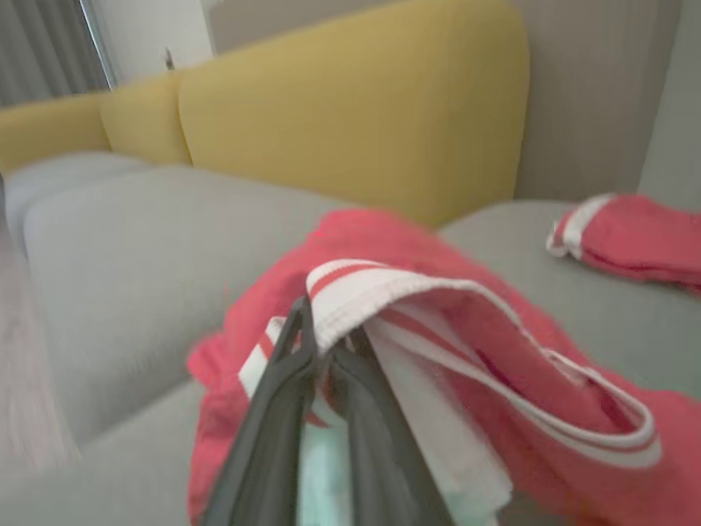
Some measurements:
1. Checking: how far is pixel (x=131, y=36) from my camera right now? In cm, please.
About 210.6 cm.
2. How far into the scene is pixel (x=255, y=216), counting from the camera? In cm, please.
Approximately 67.2 cm.
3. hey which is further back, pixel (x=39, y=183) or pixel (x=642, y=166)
Pixel (x=39, y=183), it's more distant.
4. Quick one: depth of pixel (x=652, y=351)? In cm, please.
Roughly 25.7 cm.
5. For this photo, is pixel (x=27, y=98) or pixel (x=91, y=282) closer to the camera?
The nearer one is pixel (x=91, y=282).
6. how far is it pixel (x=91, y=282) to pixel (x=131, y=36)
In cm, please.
About 234.5 cm, straight-line.
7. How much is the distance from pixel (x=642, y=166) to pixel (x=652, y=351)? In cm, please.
Just about 66.7 cm.
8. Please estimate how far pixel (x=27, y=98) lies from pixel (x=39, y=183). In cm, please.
148.0 cm or so.
